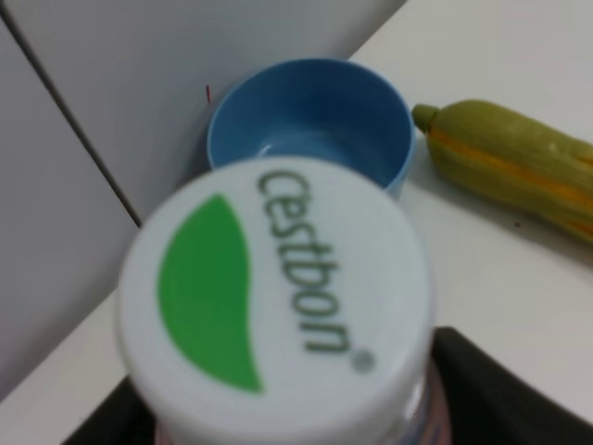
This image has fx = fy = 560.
depth reading for the spot at (x=109, y=23) - 9.0 inches
depth reading for the spot at (x=468, y=89) - 14.5 inches
depth reading for the spot at (x=500, y=373) - 3.3 inches
depth reading for the spot at (x=452, y=217) - 12.5 inches
depth reading for the spot at (x=497, y=232) - 12.3 inches
depth reading for the spot at (x=305, y=90) - 12.8 inches
camera-to-spot at (x=81, y=72) distance - 9.0 inches
range the spot at (x=452, y=217) to the spot at (x=81, y=72) - 8.1 inches
